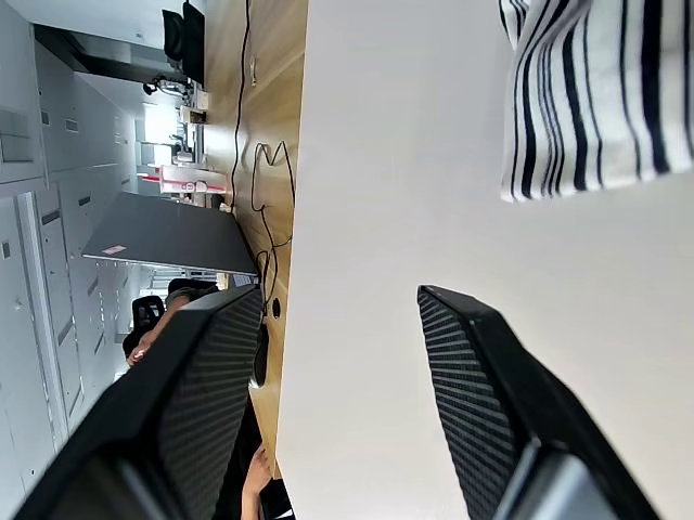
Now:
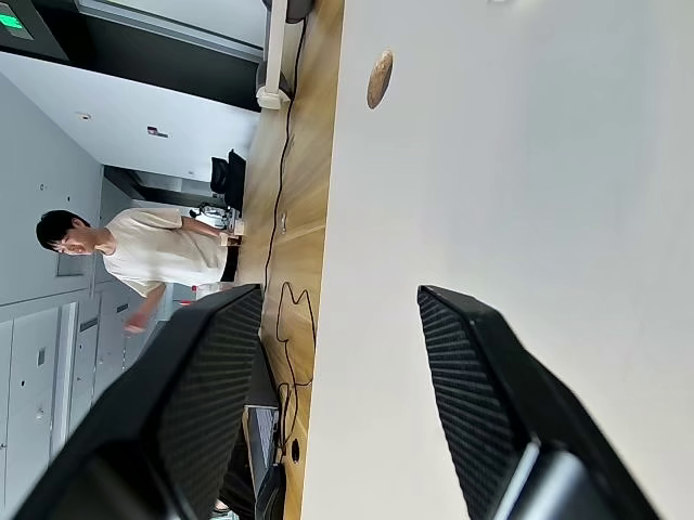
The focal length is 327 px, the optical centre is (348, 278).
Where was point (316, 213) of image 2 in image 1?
[290, 41]
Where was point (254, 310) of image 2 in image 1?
on the gripper
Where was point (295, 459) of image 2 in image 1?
[276, 315]
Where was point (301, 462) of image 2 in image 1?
[282, 317]
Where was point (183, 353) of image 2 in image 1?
on the gripper
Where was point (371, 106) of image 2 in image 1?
out of view
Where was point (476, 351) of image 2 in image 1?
on the gripper
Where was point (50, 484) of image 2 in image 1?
on the gripper
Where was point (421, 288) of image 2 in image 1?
on the gripper
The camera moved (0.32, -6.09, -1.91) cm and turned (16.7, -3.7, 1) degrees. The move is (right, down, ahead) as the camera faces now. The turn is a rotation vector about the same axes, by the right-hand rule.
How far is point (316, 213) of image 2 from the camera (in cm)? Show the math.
Match in image 1: (290, 41)
Lens distortion: small
Without the rotation = (290, 41) rotated by (-16.7, 3.7, -1) degrees = (316, 166)
Disparity in y = 166 - 213 = -47 px
Pixels from centre = 166 - 278 = -112 px
Depth = (focal length * move down - pixels from centre * move ahead) / disparity = (327 * (-6.09) - (-112) * (-1.91)) / (-47) = (-1991.43 - 213.92) / (-47) = -2205.35 / (-47) = 46.9 cm
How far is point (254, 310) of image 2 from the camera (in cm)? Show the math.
Match in image 1: it moves with the camera, so can't triangulate
Depth ~ 9.6 cm
